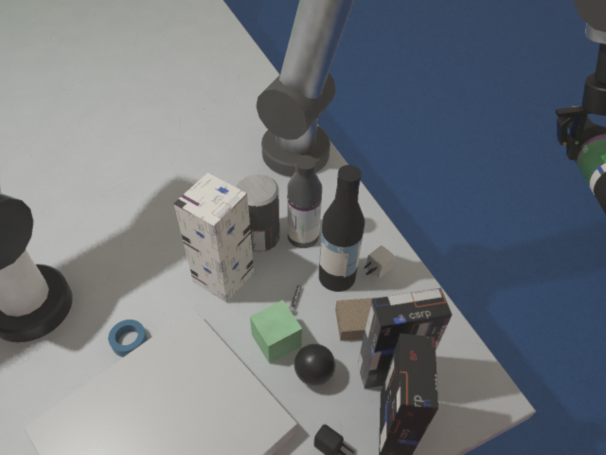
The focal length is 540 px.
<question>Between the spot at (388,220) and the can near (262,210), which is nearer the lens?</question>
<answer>The can near (262,210).</answer>
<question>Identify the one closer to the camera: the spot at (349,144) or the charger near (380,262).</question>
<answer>The charger near (380,262).</answer>
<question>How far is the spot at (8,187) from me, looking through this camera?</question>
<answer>0.97 metres.</answer>
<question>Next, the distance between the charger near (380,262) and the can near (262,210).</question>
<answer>0.20 metres.</answer>
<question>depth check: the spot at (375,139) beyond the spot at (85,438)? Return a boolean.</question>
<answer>True</answer>
